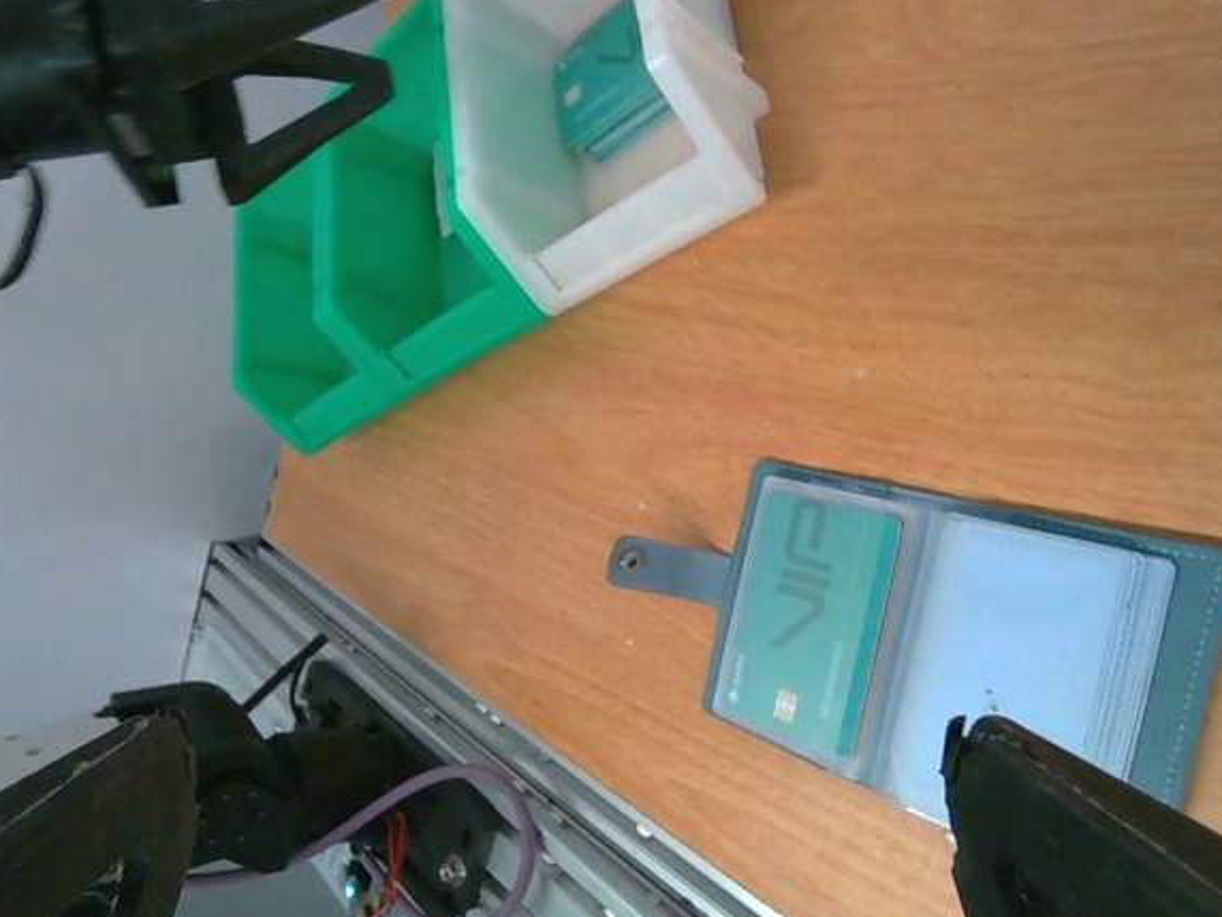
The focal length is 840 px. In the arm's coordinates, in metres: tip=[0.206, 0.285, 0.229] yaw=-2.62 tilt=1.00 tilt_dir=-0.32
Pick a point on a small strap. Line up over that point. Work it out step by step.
Small strap: pixel (665, 571)
Going straight down, the gripper lands at: (1098, 701)
Gap right in the image ≈ -0.144 m
Gap up in the image ≈ 0.046 m
Image right, in the arm's axes = (cos(yaw), sin(yaw)) = (cos(-2.62), sin(-2.62)) = (-0.867, -0.498)
Image up, in the arm's axes = (-sin(yaw), cos(yaw)) = (0.498, -0.867)
Move = gap right × image right + gap up × image up = -0.144 × (-0.867, -0.498) + 0.046 × (0.498, -0.867) = (0.148, 0.032) m
New position = tip + move = (0.206, 0.285) + (0.148, 0.032) = (0.354, 0.317) m
Length of the move = √(0.148² + 0.032²) = 0.151 m
Lined up before the move (within 0.02 m)? 0.151 ≥ 0.02, so no
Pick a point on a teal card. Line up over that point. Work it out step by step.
Teal card: pixel (810, 608)
Going straight down, the gripper lands at: (1098, 701)
Gap right in the image ≈ -0.088 m
Gap up in the image ≈ 0.030 m
Image right, in the arm's axes = (cos(yaw), sin(yaw)) = (cos(-2.62), sin(-2.62)) = (-0.867, -0.498)
Image up, in the arm's axes = (-sin(yaw), cos(yaw)) = (0.498, -0.867)
Move = gap right × image right + gap up × image up = -0.088 × (-0.867, -0.498) + 0.030 × (0.498, -0.867) = (0.091, 0.018) m
New position = tip + move = (0.206, 0.285) + (0.091, 0.018) = (0.297, 0.303) m
Length of the move = √(0.091² + 0.018²) = 0.093 m
Lined up before the move (within 0.02 m)? 0.093 ≥ 0.02, so no
